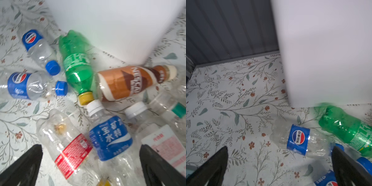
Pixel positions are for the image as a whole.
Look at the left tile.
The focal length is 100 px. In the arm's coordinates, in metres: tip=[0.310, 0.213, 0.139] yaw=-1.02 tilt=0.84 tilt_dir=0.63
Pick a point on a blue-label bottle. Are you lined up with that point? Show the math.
Blue-label bottle: pixel (110, 138)
Spot straight below the gripper: (94, 143)
Error right in the picture ≈ 0.024 m
Error up in the picture ≈ 0.006 m
Picture right, in the arm's axes = (cos(yaw), sin(yaw)) = (cos(-1.02), sin(-1.02)) = (0.523, -0.852)
Picture up, in the arm's axes = (-sin(yaw), cos(yaw)) = (0.852, 0.523)
Move = error right * picture right + error up * picture up = 0.024 * (0.523, -0.852) + 0.006 * (0.852, 0.523) = (0.018, -0.017) m
Goal = tip + move = (0.310, 0.213) + (0.018, -0.017) = (0.328, 0.196) m
Distance to move = sqrt(0.018^2 + (-0.017)^2) = 0.025 m
Lined up (within 0.02 m)? 0.025 >= 0.02, so no
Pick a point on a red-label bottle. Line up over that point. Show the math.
Red-label bottle: pixel (72, 153)
Spot straight below the gripper: (94, 143)
Error right in the picture ≈ -0.034 m
Error up in the picture ≈ -0.012 m
Picture right, in the arm's axes = (cos(yaw), sin(yaw)) = (cos(-1.02), sin(-1.02)) = (0.523, -0.852)
Picture up, in the arm's axes = (-sin(yaw), cos(yaw)) = (0.852, 0.523)
Move = error right * picture right + error up * picture up = -0.034 * (0.523, -0.852) + (-0.012) * (0.852, 0.523) = (-0.028, 0.023) m
Goal = tip + move = (0.310, 0.213) + (-0.028, 0.023) = (0.282, 0.236) m
Distance to move = sqrt((-0.028)^2 + 0.023^2) = 0.036 m
Lined up before the move (within 0.02 m)? 0.036 >= 0.02, so no
